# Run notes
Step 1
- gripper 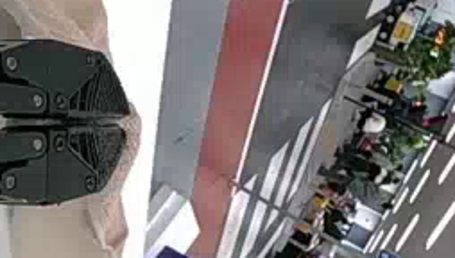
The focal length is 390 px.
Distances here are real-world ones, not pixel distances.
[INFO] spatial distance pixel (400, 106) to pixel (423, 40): 6 feet
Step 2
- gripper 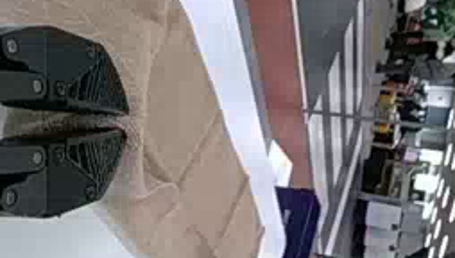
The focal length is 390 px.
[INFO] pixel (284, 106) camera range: 11 feet
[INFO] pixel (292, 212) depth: 8 feet
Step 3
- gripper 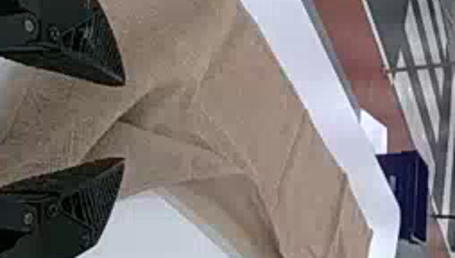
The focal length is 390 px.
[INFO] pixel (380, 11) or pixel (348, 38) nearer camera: pixel (348, 38)
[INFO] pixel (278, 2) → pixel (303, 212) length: 1 foot
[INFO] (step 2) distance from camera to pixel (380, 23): 26 feet
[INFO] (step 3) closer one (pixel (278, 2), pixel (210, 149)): pixel (210, 149)
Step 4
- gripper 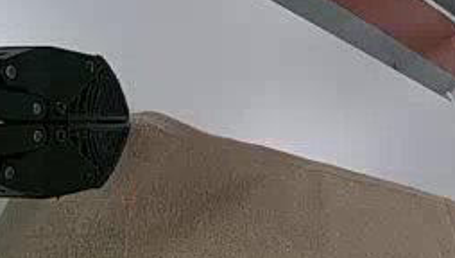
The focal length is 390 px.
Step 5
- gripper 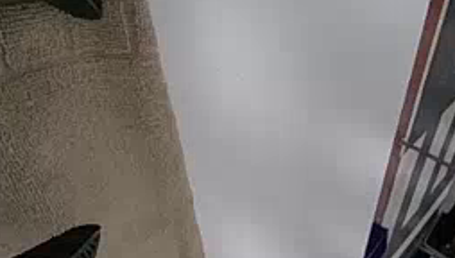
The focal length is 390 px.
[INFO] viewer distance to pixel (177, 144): 1 foot
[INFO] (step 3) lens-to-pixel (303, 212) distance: 2 feet
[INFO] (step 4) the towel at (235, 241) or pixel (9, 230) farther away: the towel at (235, 241)
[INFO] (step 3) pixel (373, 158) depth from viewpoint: 3 feet
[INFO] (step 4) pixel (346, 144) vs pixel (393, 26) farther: pixel (393, 26)
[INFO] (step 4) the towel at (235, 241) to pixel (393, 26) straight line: 9 feet
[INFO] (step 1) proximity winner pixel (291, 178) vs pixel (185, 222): pixel (185, 222)
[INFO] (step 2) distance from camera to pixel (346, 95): 20 feet
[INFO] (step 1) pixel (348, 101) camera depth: 25 feet
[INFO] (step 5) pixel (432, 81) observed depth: 11 feet
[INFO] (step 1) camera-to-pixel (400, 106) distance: 28 feet
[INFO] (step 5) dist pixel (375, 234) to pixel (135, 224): 7 feet
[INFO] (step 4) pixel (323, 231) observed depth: 1 foot
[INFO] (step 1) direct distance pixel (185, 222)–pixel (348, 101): 19 feet
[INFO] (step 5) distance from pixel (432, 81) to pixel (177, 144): 12 feet
